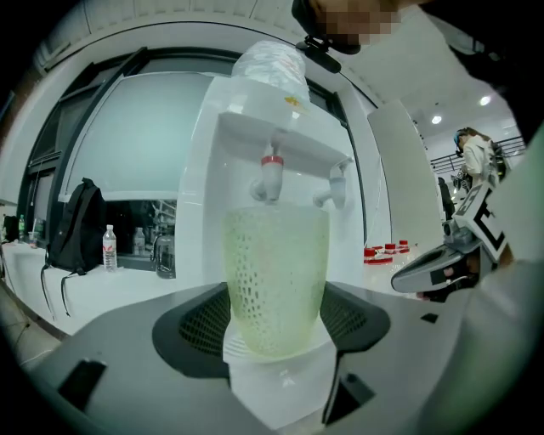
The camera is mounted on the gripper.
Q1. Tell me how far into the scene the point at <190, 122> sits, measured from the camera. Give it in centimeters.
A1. 66.7 centimeters

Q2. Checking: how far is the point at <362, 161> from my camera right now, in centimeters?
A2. 114.0 centimeters

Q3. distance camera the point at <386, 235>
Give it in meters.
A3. 0.920 meters

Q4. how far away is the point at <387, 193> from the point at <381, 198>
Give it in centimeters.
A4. 7.2 centimeters

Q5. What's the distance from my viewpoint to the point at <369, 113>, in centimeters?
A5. 98.7 centimeters

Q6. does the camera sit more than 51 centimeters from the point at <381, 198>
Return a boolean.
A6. true

